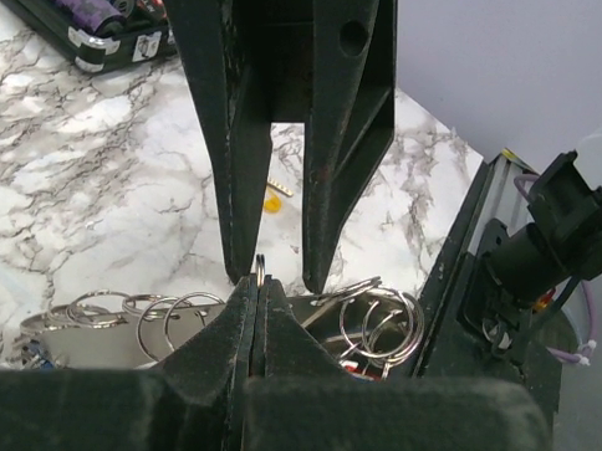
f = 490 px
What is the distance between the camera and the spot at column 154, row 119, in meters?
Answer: around 0.401 meters
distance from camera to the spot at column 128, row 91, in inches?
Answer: around 16.0 inches
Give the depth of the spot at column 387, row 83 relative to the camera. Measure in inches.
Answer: around 6.9 inches
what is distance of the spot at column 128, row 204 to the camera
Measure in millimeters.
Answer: around 333 millimeters
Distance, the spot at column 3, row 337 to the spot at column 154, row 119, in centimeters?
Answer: around 21.9 centimeters
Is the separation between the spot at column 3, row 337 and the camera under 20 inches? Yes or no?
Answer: yes
